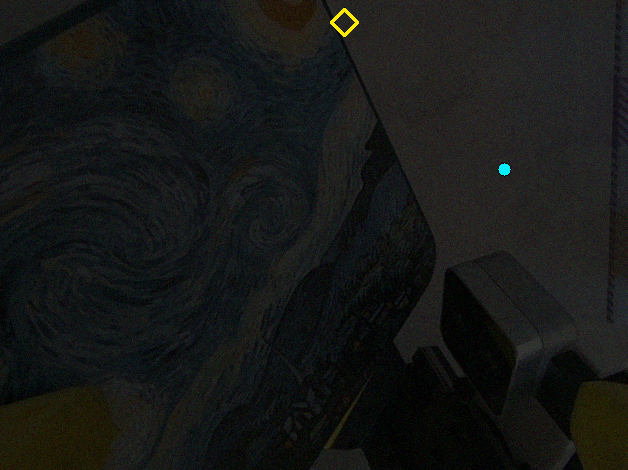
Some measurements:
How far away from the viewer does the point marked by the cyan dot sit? 36.2 centimeters
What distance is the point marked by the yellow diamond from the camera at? 23.9 centimeters
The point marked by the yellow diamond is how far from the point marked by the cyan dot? 19.0 centimeters
